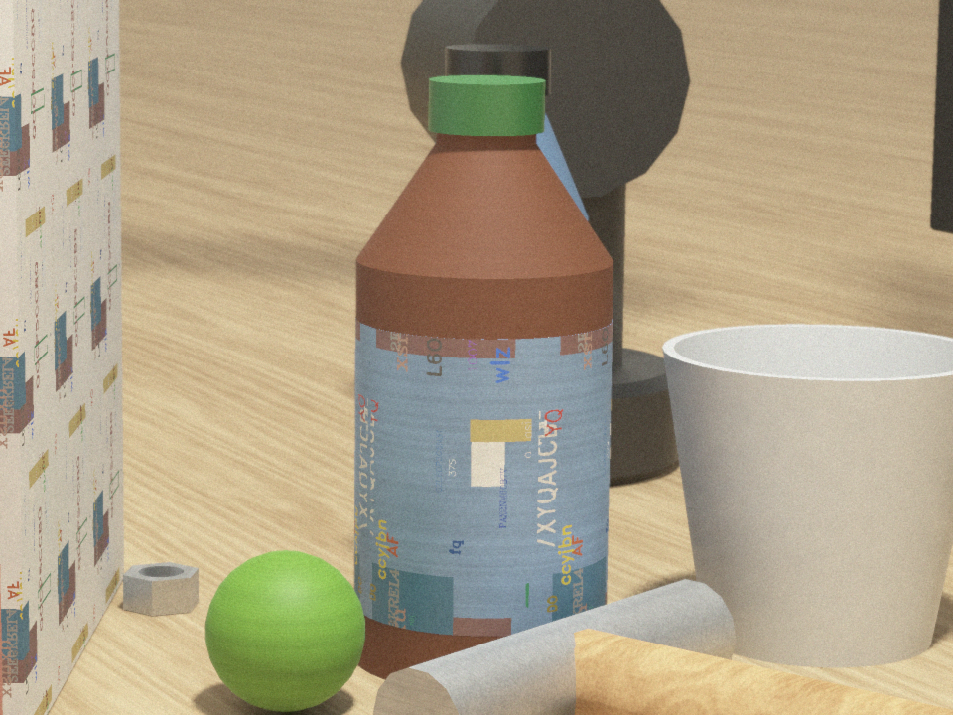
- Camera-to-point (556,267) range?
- 72.5 cm
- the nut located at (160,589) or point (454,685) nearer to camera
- point (454,685)
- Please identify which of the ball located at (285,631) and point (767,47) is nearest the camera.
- the ball located at (285,631)
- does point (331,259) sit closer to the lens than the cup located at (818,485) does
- no
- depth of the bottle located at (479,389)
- 72.3 cm
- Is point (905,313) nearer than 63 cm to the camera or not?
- no
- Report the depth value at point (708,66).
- 289.0 cm
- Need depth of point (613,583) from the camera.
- 84.9 cm
